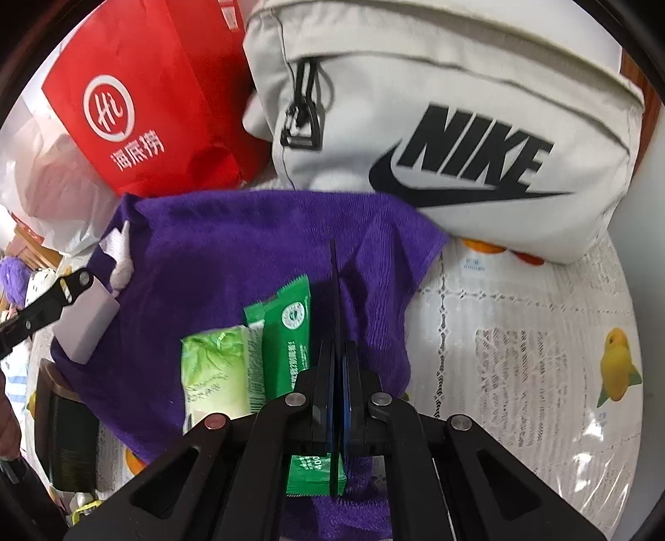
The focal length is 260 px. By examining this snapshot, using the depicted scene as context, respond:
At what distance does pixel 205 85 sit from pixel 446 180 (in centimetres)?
20.1

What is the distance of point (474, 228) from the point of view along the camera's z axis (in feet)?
0.513

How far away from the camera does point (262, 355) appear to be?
144mm

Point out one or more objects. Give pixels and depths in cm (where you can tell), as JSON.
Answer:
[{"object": "green wet-wipe packet", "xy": [249, 354], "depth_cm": 13.0}, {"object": "grey Nike bag", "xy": [457, 137], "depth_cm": 11.5}, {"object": "dark box", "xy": [62, 433]}, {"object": "desk", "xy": [520, 354], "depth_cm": 13.5}]

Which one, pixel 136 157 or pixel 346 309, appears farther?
pixel 136 157

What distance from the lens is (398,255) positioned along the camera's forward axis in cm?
14.6

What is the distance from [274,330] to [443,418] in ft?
0.379

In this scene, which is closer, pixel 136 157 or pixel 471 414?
pixel 471 414

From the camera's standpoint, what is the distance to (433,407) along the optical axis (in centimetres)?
13.0

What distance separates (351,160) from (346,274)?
73 mm

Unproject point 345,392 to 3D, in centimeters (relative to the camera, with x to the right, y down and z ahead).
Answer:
(0.2, 3.8, 8.4)

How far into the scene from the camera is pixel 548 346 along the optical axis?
13.2cm

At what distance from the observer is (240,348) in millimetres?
127

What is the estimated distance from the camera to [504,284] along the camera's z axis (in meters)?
0.160

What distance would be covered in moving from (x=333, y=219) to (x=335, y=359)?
0.101 m

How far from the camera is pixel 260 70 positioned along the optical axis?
134 millimetres

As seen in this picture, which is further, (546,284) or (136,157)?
(136,157)

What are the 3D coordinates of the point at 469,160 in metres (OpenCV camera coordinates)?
(0.075, -0.070, 0.121)
